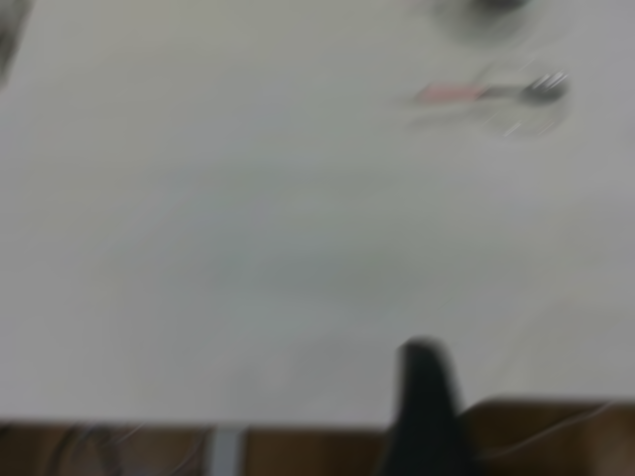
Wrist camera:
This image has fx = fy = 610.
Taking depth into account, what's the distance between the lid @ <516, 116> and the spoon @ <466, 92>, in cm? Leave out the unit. 5.0
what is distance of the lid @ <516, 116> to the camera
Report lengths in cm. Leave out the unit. 55.8
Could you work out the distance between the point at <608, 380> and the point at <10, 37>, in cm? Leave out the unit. 63.1
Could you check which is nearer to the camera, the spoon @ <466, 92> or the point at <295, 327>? point at <295, 327>
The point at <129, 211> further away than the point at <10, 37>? no
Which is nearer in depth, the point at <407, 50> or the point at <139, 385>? point at <139, 385>
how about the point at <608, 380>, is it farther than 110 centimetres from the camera no
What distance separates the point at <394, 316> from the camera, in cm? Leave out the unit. 47.6
